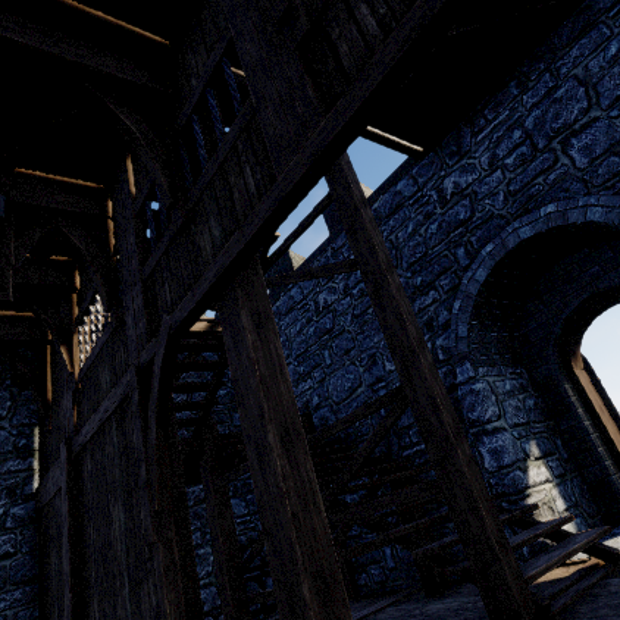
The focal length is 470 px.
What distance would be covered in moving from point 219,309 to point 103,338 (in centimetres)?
294

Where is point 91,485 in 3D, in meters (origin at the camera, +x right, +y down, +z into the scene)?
(-2.74, 2.19, 6.09)

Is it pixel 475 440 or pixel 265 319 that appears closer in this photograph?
pixel 265 319

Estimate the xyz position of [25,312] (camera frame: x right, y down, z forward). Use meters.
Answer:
(-5.15, 0.02, 8.64)

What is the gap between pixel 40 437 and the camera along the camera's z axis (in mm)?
8860

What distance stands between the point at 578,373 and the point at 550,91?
13.2 ft

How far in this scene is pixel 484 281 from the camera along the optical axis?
21.5 ft

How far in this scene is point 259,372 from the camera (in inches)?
134

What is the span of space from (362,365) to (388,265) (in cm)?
370

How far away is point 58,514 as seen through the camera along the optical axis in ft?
24.0

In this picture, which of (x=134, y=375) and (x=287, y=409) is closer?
(x=287, y=409)

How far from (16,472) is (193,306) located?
6.91 meters

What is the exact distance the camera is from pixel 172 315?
4.32 m

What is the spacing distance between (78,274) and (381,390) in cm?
532

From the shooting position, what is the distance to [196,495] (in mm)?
10215

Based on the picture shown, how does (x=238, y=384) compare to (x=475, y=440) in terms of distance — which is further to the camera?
(x=475, y=440)

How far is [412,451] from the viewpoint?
24.7 ft

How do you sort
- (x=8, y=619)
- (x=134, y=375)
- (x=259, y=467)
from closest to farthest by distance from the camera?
(x=259, y=467) → (x=134, y=375) → (x=8, y=619)

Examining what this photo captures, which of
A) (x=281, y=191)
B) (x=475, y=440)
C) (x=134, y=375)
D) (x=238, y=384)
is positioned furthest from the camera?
(x=475, y=440)

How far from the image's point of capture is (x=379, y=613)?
6392 mm

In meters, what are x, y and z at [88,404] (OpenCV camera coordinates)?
(-2.99, 1.27, 6.50)

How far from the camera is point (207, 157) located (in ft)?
14.0

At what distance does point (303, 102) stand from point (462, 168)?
4802mm
